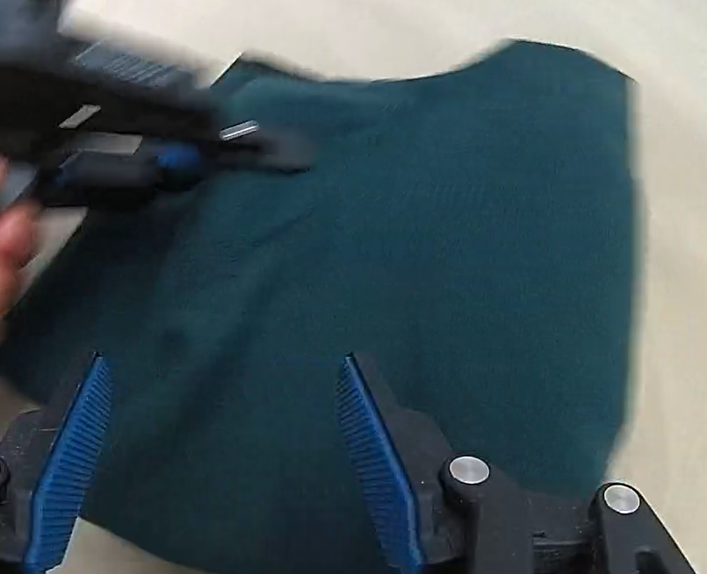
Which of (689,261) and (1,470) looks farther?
(689,261)

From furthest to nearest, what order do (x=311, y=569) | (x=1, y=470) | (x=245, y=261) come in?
(x=245, y=261) → (x=311, y=569) → (x=1, y=470)

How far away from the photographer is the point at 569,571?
7.4cm

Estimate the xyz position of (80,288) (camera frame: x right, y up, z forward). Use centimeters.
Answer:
(-12.4, -0.2, 22.7)

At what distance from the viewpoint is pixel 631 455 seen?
197mm

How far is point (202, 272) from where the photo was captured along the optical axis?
224 mm

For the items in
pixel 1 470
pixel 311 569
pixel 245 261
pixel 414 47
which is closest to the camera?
pixel 1 470

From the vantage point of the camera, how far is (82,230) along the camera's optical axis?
23.9cm

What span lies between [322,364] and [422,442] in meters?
0.112

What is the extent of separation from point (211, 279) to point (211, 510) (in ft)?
0.312

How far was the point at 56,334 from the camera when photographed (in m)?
0.216

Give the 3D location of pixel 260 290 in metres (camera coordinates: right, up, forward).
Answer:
(-0.037, -0.002, 0.217)

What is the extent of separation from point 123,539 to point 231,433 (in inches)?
2.53

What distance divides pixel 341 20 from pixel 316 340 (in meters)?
0.292

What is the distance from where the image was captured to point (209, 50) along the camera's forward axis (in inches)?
14.58

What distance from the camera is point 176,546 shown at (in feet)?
0.573

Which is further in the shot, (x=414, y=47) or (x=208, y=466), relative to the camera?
(x=414, y=47)

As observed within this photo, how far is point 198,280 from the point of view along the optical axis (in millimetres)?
221

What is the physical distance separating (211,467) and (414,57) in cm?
29.7

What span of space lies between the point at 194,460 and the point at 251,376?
0.038 m

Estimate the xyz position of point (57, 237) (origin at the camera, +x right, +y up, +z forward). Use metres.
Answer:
(-0.146, 0.023, 0.241)

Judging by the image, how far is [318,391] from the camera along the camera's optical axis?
0.639 ft

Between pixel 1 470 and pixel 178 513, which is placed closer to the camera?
pixel 1 470
